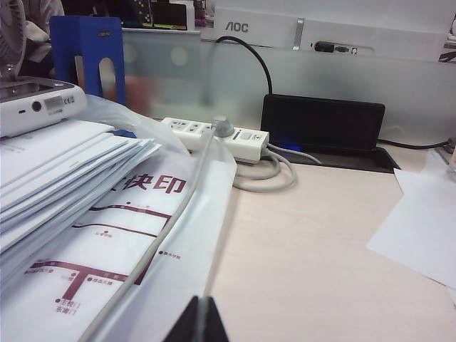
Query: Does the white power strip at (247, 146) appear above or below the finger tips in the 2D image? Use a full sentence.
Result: The white power strip at (247, 146) appears above the finger tips in the 2D image.
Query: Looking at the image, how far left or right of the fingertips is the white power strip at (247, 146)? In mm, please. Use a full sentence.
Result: To line the gripper up with the white power strip at (247, 146), it needs to move 27 millimetres right.
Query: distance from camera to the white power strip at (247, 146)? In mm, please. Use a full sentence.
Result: The distance from the camera to the white power strip at (247, 146) is 514 millimetres.
